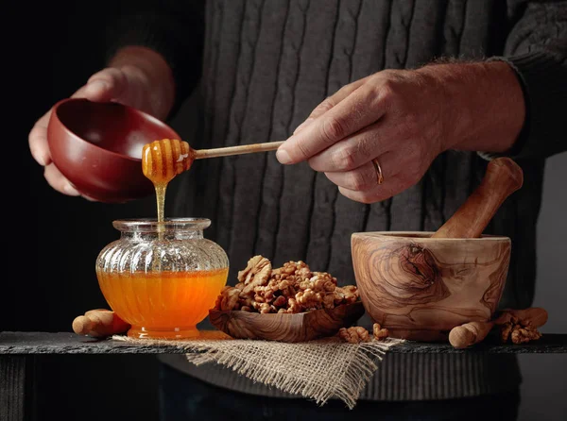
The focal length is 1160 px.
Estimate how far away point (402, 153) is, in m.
1.00
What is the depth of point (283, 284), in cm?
92.5
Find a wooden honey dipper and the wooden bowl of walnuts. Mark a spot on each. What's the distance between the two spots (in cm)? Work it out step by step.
Wooden honey dipper: at (183, 156), depth ~ 97.3 cm
Wooden bowl of walnuts: at (284, 303), depth ~ 92.4 cm
Difference in the image plane ~ 14.7 cm
Depth difference = 97.3 - 92.4 = 4.9 cm
Distance = sqrt(difference in the image plane**2 + depth difference**2) = sqrt(14.7**2 + 4.9**2) = 15.5 cm
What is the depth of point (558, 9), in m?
1.20
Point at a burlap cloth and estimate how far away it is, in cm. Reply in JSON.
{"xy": [293, 363], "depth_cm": 89.1}
